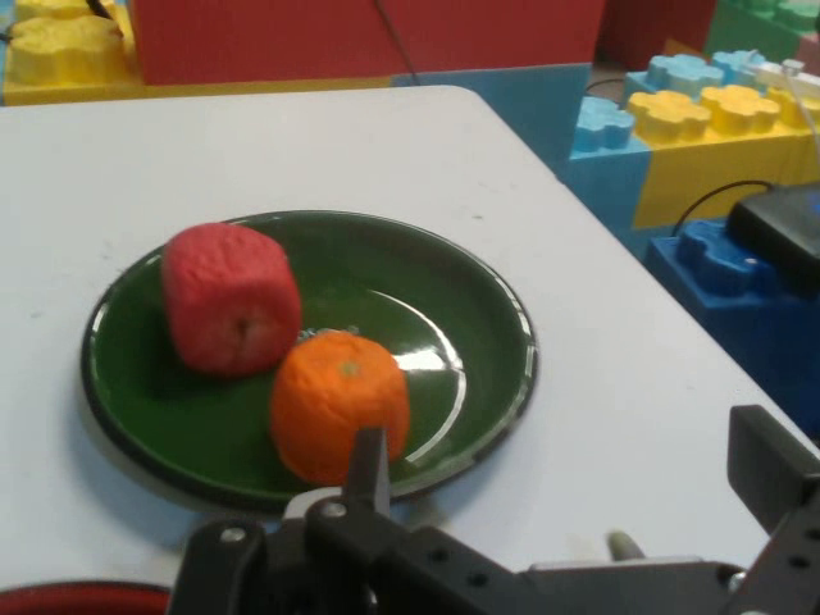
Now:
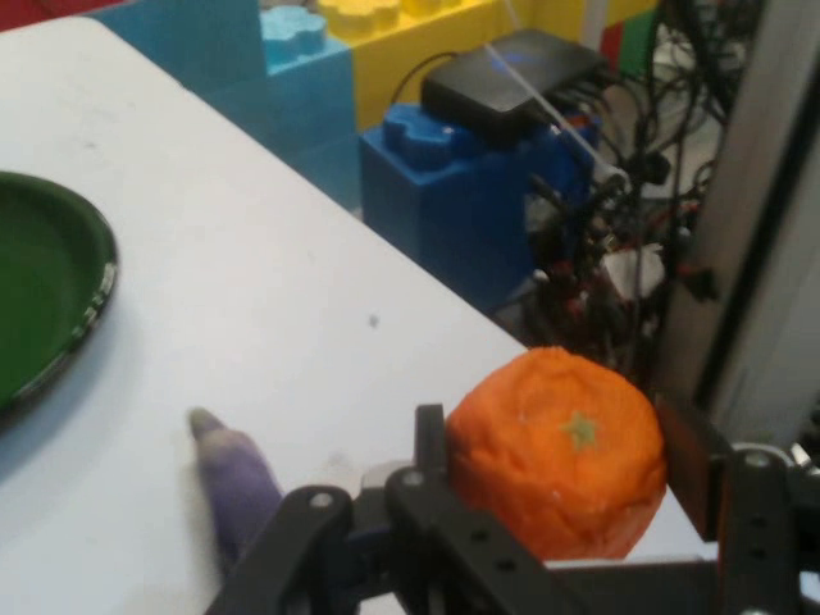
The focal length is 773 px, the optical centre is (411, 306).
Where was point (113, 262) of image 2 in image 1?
[533, 347]
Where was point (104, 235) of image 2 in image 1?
[524, 319]
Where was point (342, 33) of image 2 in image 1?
[646, 135]
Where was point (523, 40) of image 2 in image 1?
out of view
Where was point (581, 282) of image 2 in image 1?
out of view
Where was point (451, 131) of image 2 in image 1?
[754, 262]
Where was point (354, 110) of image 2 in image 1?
[634, 209]
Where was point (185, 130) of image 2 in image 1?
[562, 223]
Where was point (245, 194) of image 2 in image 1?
[622, 304]
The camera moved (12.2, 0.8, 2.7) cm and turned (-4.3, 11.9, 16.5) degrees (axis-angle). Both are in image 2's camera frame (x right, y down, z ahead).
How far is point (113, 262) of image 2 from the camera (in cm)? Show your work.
In image 1: (533, 347)
Lens distortion: small
Without the rotation = (533, 347) rotated by (4.3, -11.9, -16.5) degrees = (372, 276)
Disparity in x = 372 - 113 = 259 px
Pixels from centre = 372 - 411 = -39 px
Depth = (focal length · move right - pixels from centre · move ahead) / disparity = (773 · 12.2 - (-39) · 2.7) / 259 = (9430.6 - (-105.3)) / 259 = 9535.9 / 259 = 36.8 cm
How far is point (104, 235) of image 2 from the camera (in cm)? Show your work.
In image 1: (524, 319)
Lens distortion: small
Without the rotation = (524, 319) rotated by (4.3, -11.9, -16.5) degrees = (356, 252)
Disparity in x = 356 - 104 = 252 px
Pixels from centre = 356 - 411 = -55 px
Depth = (focal length · move right - pixels from centre · move ahead) / disparity = (773 · 12.2 - (-55) · 2.7) / 252 = (9430.6 - (-148.5)) / 252 = 9579.1 / 252 = 38.0 cm
